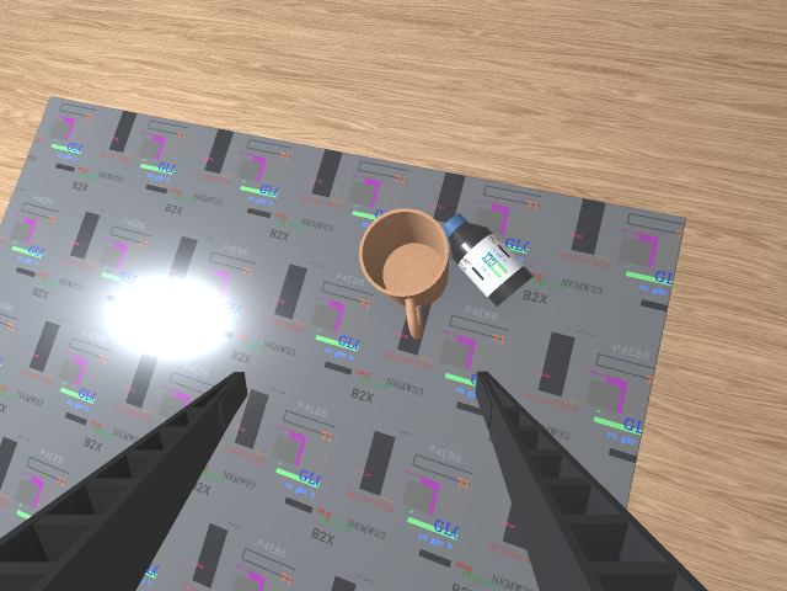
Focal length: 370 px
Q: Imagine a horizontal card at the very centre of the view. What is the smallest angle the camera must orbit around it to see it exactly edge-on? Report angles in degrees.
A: 78°
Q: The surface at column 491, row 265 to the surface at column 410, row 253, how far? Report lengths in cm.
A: 10.5cm
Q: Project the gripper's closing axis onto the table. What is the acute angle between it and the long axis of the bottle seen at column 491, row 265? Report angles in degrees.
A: 50°
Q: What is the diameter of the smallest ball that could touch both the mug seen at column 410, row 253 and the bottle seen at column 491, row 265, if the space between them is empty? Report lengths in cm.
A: 0.6cm
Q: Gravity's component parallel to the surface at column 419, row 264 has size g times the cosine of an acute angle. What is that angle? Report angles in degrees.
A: 90°
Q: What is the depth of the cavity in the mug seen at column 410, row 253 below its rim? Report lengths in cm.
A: 10.5cm
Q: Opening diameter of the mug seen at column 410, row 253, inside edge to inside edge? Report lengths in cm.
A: 7.8cm
